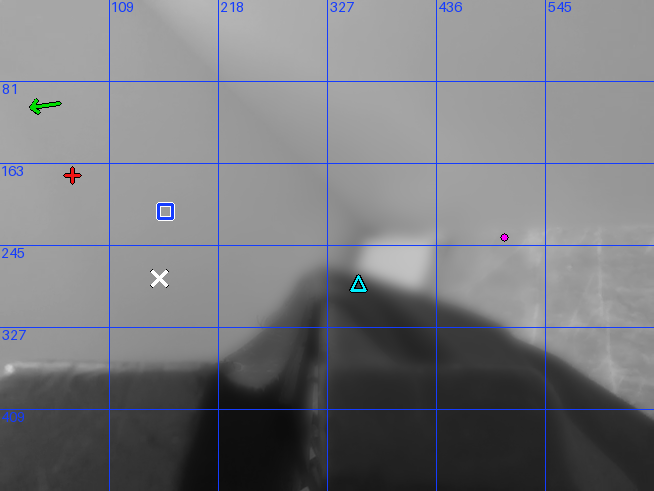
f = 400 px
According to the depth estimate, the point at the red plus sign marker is 0.674 meters from the camera.
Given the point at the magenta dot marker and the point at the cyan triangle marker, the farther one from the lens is the point at the magenta dot marker.
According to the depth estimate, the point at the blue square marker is 0.784 meters from the camera.
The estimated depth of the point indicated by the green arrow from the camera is 0.636 meters.
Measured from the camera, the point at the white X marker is 0.775 meters away.
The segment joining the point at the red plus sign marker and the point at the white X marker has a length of 0.235 meters.
